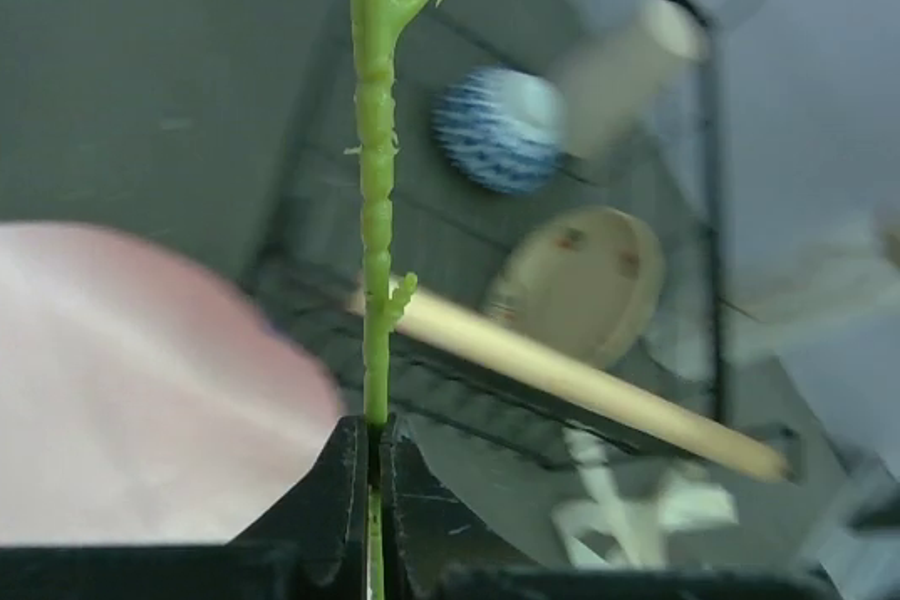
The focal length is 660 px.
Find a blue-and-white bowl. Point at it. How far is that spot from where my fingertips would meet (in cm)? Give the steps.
Where the fingertips would meet: at (376, 434), depth ~ 14.9 cm
Blue-and-white bowl: at (500, 121), depth ~ 53.9 cm
Forward = object depth - fingertip depth = 53.9 - 14.9 = 39.0 cm
Right of the fingertips ~ 10.5 cm
Down from the fingertips ~ -20.7 cm
Total distance = sqrt(forward**2 + right**2 + down**2) = sqrt(39.0**2 + 10.5**2 + (-20.7)**2) = 45.4 cm
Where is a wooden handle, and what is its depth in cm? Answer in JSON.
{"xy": [436, 322], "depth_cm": 27.5}
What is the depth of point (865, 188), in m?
0.677
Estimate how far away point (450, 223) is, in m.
0.548
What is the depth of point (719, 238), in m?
0.478
